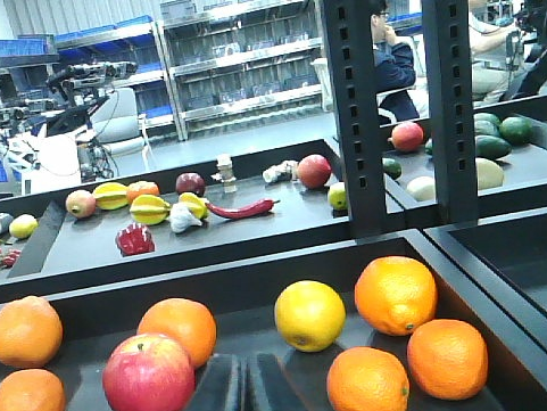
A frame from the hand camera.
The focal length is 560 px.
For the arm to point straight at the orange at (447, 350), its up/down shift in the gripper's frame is 19.7 cm down.
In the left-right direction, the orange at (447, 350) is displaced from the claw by 19.5 cm right.
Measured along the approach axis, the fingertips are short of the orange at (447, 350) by 35.2 cm.
